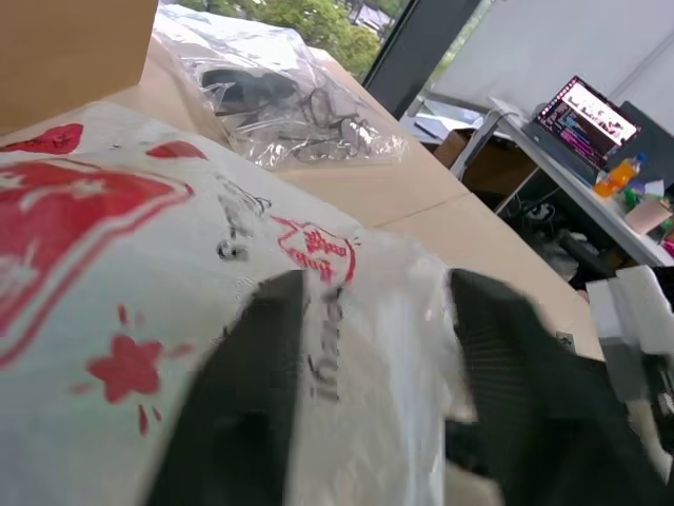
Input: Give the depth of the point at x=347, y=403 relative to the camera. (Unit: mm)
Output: 104 mm
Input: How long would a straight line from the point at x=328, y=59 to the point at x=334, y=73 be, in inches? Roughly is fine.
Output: 2 in
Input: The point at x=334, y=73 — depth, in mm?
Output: 567 mm
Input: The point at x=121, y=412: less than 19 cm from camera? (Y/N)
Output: Y
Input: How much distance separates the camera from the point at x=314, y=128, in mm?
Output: 445 mm
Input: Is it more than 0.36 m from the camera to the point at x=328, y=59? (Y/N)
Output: Y
